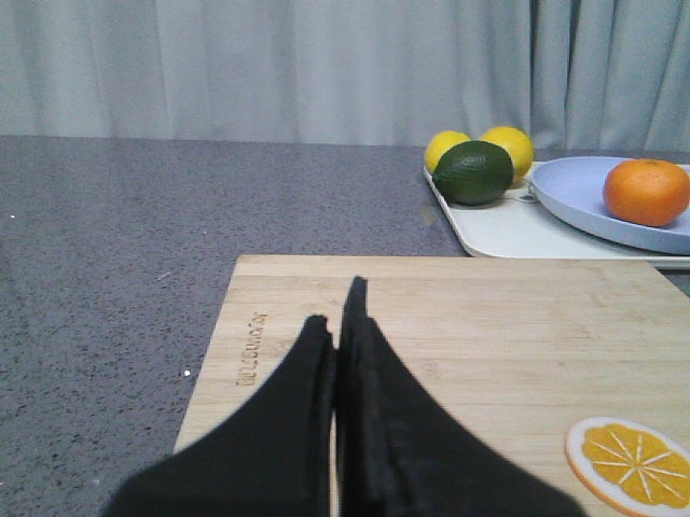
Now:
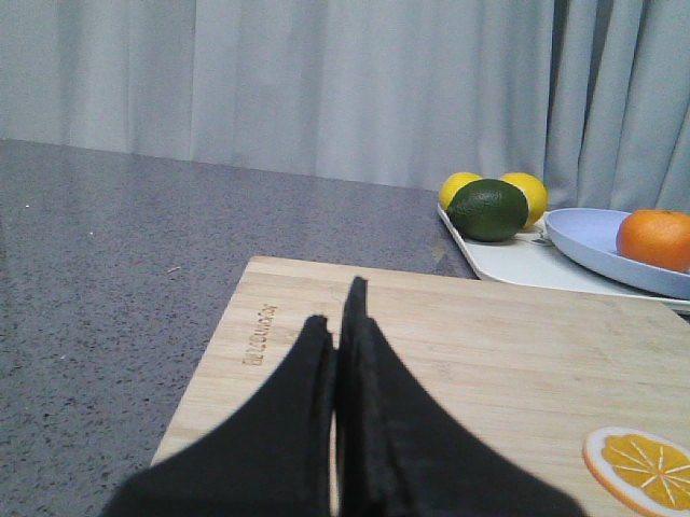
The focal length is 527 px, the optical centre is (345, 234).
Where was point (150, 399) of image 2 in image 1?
[152, 427]
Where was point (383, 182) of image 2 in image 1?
[368, 142]
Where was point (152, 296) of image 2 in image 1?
[145, 310]
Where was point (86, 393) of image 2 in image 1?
[90, 428]
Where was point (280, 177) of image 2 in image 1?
[264, 148]
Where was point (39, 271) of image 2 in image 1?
[31, 294]
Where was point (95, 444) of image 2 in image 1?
[103, 482]
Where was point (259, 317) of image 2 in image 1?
[250, 328]
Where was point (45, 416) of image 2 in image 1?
[54, 457]
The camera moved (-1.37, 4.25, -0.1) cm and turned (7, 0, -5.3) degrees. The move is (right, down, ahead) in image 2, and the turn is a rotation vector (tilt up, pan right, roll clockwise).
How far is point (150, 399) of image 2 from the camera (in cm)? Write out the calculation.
In image 1: (152, 427)
Lens distortion: small
Corrected for the turn = (152, 427) rotated by (-7, 0, 5.3) degrees = (121, 484)
Parallax in y = 484 - 399 = 85 px
Pixels from centre = 484 - 234 = 250 px
Depth = (focal length * move down - pixels from centre * move ahead) / parallax = (527 * 4.25 - 250 * (-0.1)) / 85 = (2239.75 - (-25)) / 85 = 2264.75 / 85 = 26.6 cm
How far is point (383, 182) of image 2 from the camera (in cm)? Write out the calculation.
In image 1: (368, 142)
Lens distortion: small
Corrected for the turn = (368, 142) rotated by (-7, 0, 5.3) degrees = (373, 210)
Parallax in y = 210 - 182 = 28 px
Pixels from centre = 210 - 234 = -24 px
Depth = (focal length * move down - pixels from centre * move ahead) / parallax = (527 * 4.25 - (-24) * (-0.1)) / 28 = (2239.75 - 2.4) / 28 = 2237.35 / 28 = 79.9 cm
